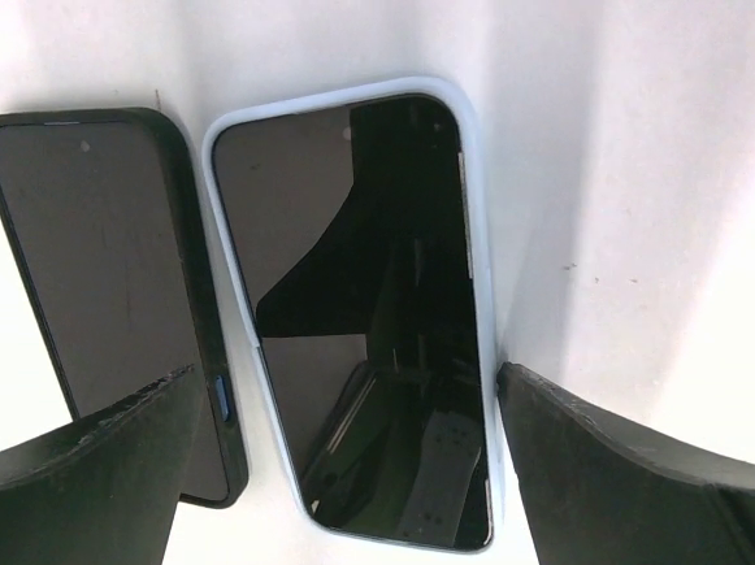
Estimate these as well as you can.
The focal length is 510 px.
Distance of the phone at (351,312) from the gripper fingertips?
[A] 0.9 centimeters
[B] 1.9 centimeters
B
